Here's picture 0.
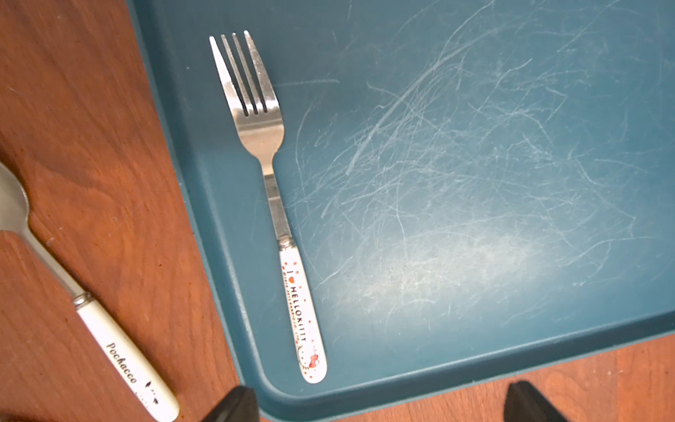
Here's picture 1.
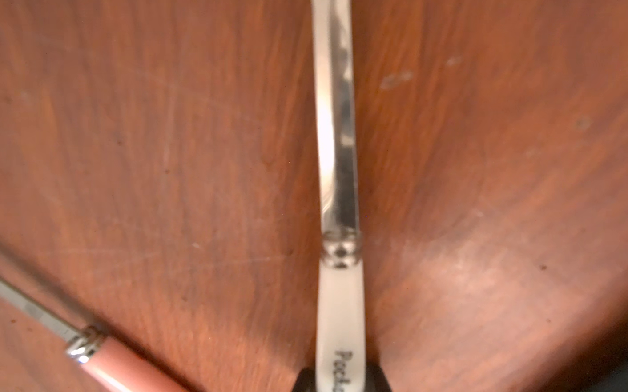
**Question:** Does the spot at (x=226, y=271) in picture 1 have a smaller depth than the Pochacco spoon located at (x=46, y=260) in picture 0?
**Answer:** yes

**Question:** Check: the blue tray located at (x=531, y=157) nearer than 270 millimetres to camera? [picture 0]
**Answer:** yes

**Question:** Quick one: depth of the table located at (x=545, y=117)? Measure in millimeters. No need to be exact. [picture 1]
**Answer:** 47 millimetres

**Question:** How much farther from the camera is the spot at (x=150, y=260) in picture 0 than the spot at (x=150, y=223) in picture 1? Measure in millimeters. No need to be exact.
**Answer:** 124 millimetres

